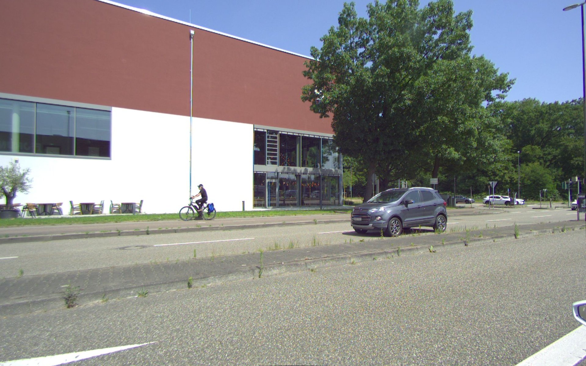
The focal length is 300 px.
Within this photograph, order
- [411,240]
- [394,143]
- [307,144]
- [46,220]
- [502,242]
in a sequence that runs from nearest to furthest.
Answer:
1. [411,240]
2. [502,242]
3. [46,220]
4. [394,143]
5. [307,144]

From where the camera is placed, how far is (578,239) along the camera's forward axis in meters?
8.85

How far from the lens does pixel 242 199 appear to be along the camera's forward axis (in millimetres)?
26052

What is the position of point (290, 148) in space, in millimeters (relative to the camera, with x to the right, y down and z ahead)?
(-580, -3919, 33559)

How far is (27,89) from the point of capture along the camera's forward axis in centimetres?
1879

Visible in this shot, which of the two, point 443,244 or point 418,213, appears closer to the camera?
point 443,244

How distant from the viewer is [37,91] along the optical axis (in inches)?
749

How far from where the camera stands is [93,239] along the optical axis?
958cm

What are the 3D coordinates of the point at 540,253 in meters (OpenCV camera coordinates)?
(5.61, 1.50, 6.88)

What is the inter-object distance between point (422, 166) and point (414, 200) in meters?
34.5

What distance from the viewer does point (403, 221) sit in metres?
10.2

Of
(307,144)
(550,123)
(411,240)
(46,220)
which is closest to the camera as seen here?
(411,240)

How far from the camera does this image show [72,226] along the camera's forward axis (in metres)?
11.7

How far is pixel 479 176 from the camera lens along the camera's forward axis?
69094 millimetres

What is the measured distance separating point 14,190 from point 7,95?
18.2ft

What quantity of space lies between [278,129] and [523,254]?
75.9 ft

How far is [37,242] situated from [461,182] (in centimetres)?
7975

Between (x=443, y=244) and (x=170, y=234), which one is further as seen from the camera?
(x=170, y=234)

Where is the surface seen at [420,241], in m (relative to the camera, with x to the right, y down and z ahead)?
(3.02, 1.31, 7.27)

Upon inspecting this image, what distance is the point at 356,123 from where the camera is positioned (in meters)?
21.8

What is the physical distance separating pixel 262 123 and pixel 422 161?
87.7ft

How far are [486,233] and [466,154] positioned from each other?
104ft

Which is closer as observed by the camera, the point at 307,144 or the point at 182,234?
the point at 182,234
